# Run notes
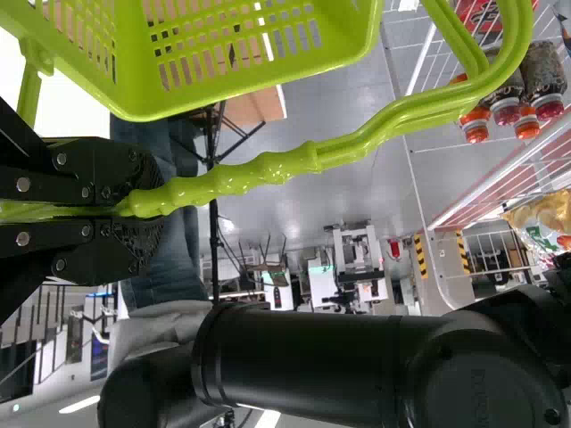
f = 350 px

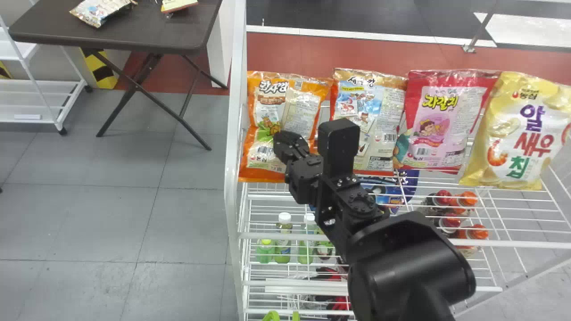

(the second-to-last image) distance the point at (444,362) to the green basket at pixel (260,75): 28.6 cm
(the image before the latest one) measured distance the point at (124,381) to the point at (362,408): 17.9 cm
